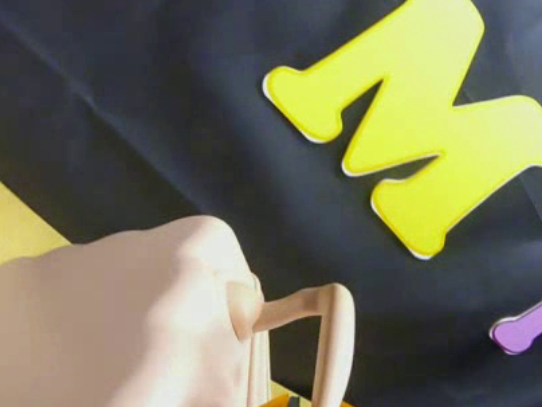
Looking through the camera, the spot at [18, 92] is about 16.8 inches away.
The distance from the camera to the spot at [534, 11] is 16.0 inches.
The direct distance between the spot at [185, 179] and the spot at [534, 11] works out to 19.5 inches.
